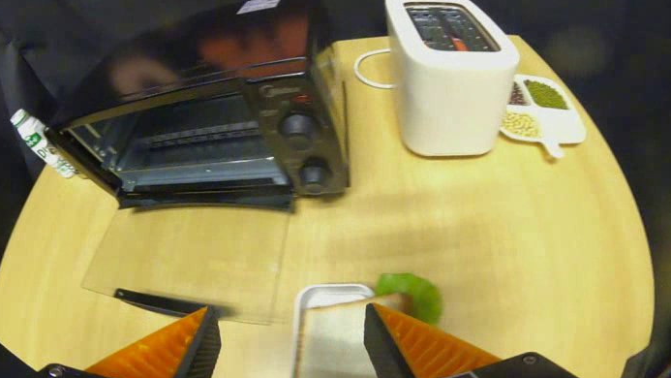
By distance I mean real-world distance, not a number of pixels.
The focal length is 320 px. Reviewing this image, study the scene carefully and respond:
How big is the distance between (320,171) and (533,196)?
0.839ft

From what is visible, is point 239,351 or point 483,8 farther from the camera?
point 483,8

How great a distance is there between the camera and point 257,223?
1.179 feet

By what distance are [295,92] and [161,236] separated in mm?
289

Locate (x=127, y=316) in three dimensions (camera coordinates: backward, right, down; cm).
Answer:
(-31.3, -26.0, 19.4)

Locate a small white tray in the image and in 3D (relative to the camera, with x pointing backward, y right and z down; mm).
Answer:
[322, 297], at (-299, -10, 123)

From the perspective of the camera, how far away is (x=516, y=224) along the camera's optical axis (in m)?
0.317

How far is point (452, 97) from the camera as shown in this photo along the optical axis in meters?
0.283

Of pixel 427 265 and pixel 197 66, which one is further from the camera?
pixel 427 265

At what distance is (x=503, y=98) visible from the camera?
28.1cm

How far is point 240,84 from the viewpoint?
0.221 metres

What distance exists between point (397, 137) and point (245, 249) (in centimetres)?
24.5

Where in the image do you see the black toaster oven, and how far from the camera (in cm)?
(216, 112), 42.0 cm

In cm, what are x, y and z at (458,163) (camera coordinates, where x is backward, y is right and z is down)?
(-36.4, 15.0, -3.4)

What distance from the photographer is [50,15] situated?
46.0 cm

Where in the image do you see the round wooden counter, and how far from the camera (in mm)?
[526,248], 302 mm

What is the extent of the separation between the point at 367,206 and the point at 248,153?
0.532 ft

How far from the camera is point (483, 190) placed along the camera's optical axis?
13.47 inches

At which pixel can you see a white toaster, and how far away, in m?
(448,78), 0.264 m

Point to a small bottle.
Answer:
(42, 143)

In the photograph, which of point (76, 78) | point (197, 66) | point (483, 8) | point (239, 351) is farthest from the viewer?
point (76, 78)

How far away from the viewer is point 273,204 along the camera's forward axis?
34.5 cm
